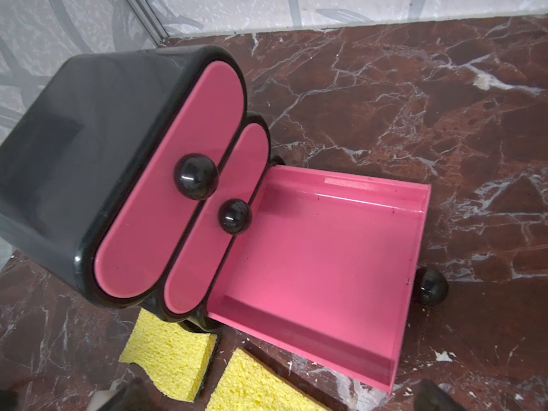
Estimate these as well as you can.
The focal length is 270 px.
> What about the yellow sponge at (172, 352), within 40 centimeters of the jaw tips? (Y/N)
Y
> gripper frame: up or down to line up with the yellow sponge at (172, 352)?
down
